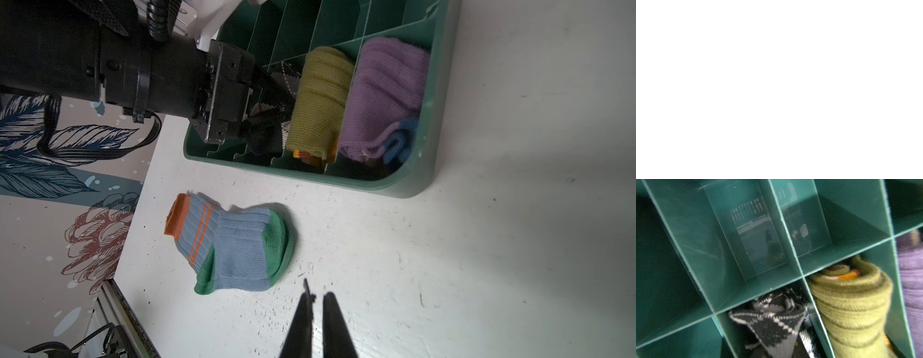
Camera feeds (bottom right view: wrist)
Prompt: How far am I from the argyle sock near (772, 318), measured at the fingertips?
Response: 4 centimetres

